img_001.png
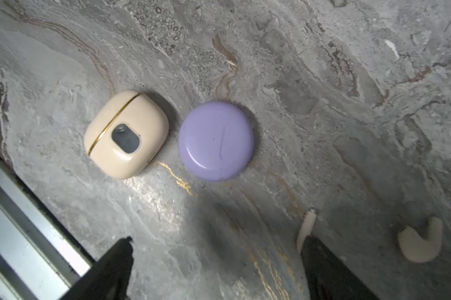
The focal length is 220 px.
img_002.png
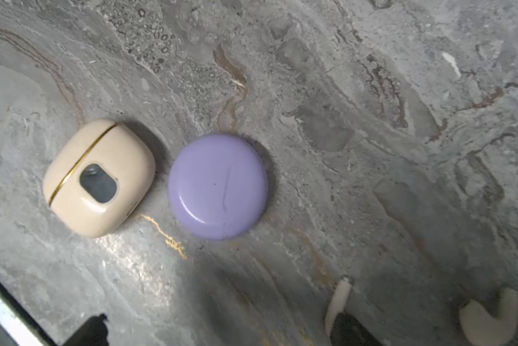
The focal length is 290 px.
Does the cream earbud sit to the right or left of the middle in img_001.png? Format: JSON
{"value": "right"}
